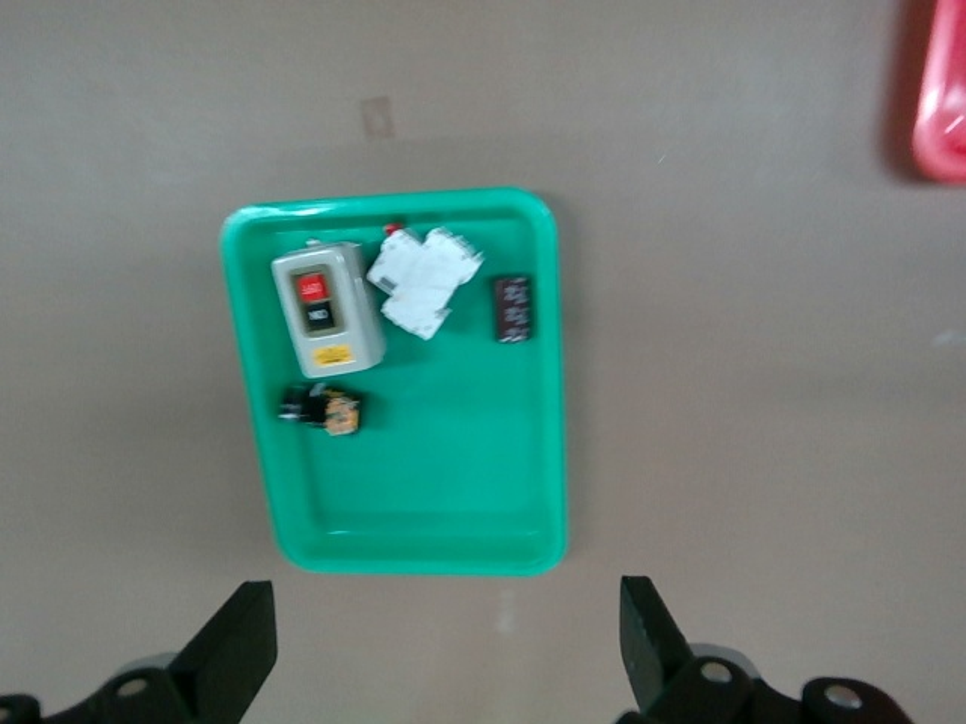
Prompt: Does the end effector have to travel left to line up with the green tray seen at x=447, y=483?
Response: yes

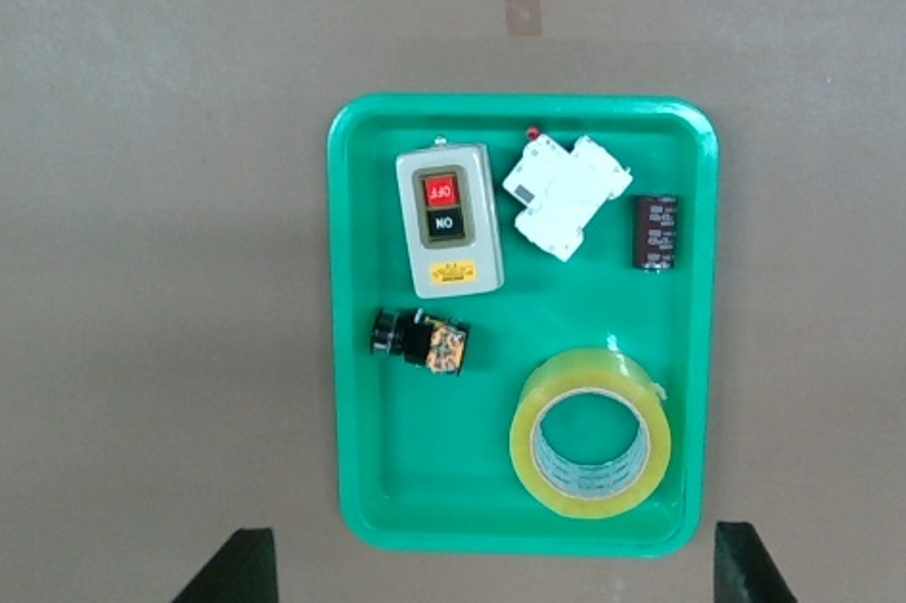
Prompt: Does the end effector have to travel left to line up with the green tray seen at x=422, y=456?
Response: yes

